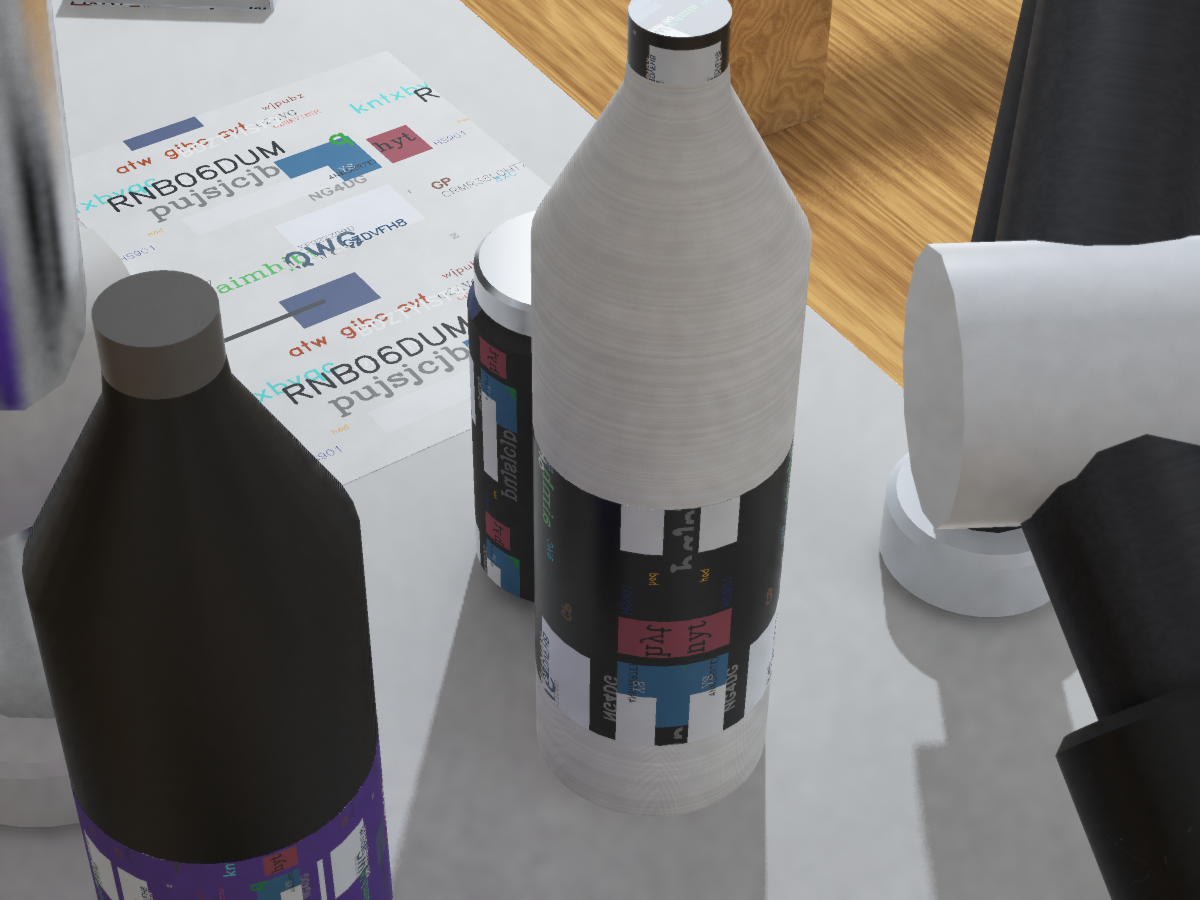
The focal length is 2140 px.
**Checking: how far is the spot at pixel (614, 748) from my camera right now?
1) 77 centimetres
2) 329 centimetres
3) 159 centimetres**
1)

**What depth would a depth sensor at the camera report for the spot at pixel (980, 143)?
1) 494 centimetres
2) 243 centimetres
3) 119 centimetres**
2)

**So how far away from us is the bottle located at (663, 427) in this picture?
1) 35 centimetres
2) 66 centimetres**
2)

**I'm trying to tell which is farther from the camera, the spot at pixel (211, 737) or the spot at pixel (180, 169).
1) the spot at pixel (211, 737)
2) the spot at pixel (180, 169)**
2)

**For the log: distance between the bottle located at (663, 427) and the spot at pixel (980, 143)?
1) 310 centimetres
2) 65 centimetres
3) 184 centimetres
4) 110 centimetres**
3)

